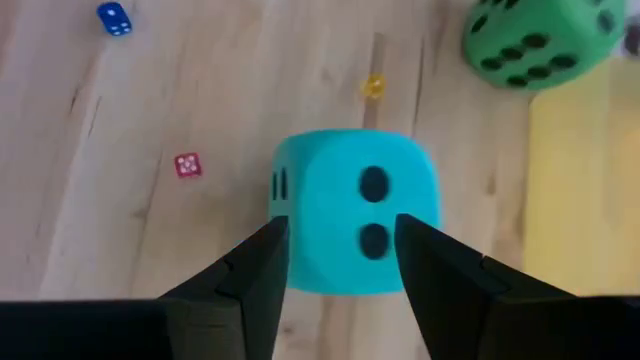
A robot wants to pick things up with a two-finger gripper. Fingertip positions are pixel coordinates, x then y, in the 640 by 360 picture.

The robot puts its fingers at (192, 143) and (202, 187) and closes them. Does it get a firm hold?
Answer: Yes

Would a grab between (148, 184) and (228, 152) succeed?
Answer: No

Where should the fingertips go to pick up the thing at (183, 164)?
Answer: [[158, 171], [217, 162]]

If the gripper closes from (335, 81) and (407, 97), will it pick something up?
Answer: Yes

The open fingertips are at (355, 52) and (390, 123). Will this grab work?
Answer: No

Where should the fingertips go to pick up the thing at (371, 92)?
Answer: [[336, 79], [407, 96]]

